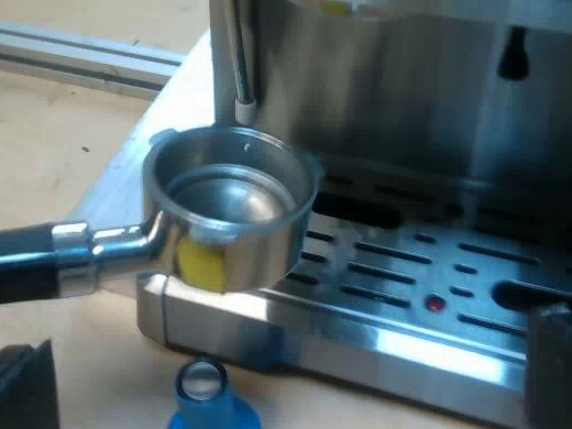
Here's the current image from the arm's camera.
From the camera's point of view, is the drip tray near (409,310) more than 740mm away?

Nope.

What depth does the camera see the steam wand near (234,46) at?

Estimated at 379mm.

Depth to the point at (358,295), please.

The camera is 352mm from the point at (358,295).

